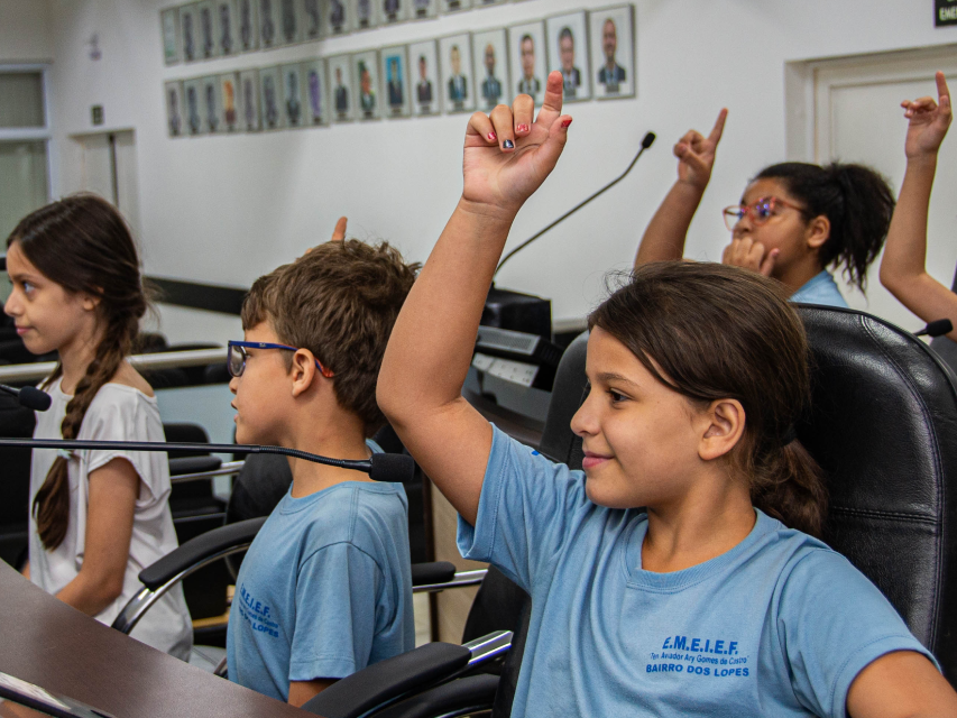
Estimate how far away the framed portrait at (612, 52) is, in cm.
477.0
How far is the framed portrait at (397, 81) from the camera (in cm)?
619.9
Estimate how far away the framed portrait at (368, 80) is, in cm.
646.1
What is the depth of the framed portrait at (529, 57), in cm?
517.2
